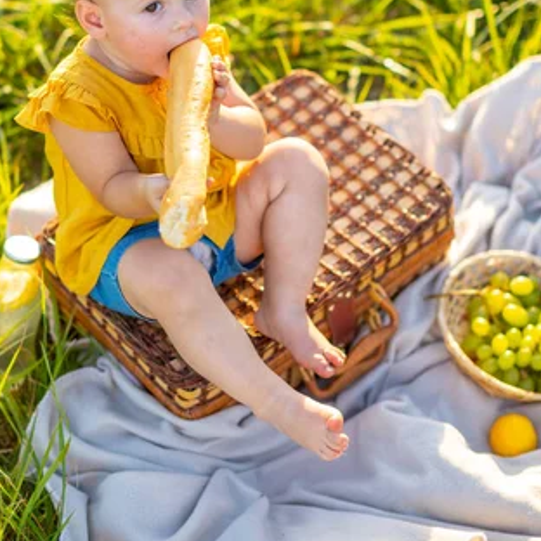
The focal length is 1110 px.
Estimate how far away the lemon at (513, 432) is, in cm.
213.5
